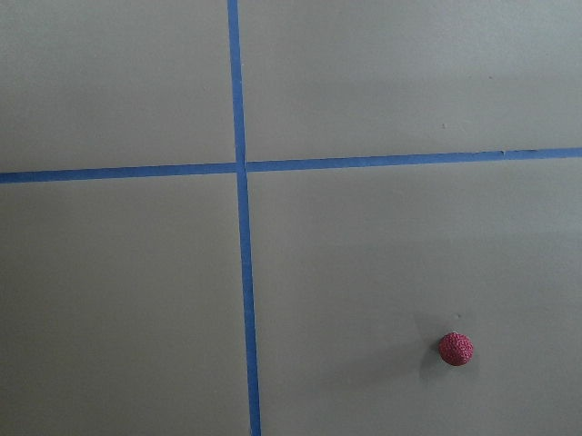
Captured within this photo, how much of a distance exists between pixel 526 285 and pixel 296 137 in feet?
0.903

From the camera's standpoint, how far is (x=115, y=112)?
1.323 feet

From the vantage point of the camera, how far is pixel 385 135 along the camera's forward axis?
0.421m

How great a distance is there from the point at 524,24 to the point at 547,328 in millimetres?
313

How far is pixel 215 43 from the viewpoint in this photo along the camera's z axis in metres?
0.413

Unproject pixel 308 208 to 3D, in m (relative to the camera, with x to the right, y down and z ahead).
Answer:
(0.017, -0.012, 0.412)

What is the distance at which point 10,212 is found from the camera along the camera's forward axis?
392 millimetres

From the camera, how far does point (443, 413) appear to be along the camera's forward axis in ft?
1.353

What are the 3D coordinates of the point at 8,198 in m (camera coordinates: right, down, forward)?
(-0.264, -0.020, 0.393)

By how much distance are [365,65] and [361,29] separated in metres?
0.037

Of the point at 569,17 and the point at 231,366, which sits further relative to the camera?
the point at 569,17

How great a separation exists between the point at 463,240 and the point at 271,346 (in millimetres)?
216

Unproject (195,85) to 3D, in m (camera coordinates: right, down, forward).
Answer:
(-0.093, -0.131, 0.410)

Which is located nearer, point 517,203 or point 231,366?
point 231,366

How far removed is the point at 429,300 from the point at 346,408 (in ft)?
0.434

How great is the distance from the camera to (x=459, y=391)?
415 mm

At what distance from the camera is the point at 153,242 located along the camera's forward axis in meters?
0.400

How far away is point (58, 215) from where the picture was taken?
395 millimetres

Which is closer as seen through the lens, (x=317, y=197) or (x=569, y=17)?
(x=317, y=197)

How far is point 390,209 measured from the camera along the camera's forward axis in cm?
41.8

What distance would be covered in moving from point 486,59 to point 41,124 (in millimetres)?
444
